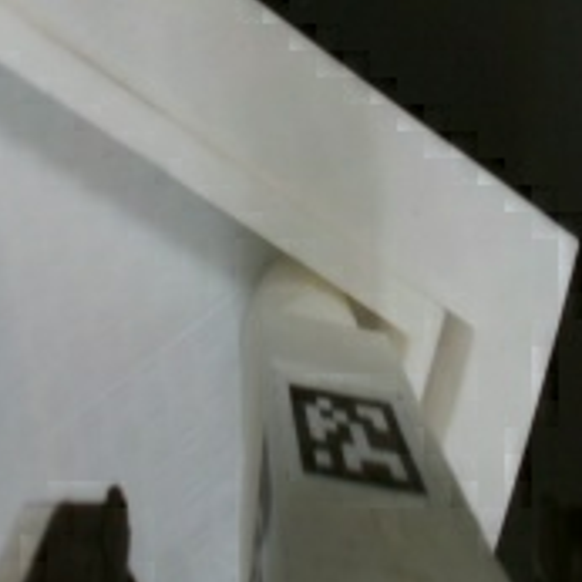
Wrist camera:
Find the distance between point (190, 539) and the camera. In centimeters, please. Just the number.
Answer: 16.2
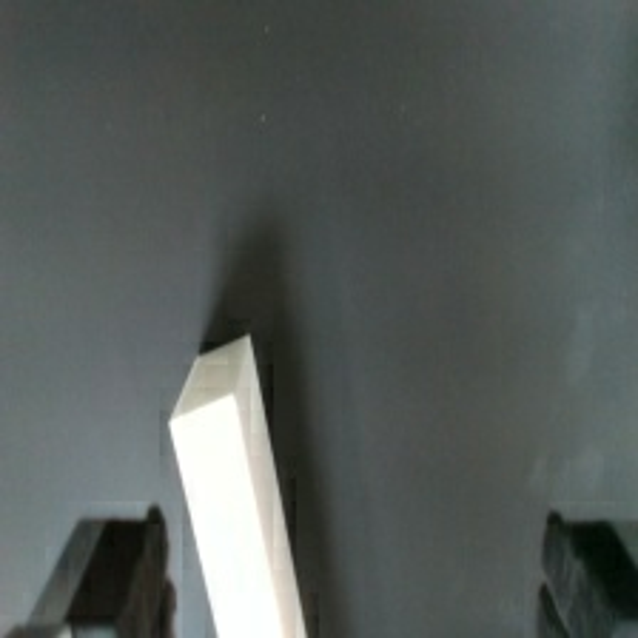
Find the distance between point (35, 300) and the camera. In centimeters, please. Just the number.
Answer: 16.2
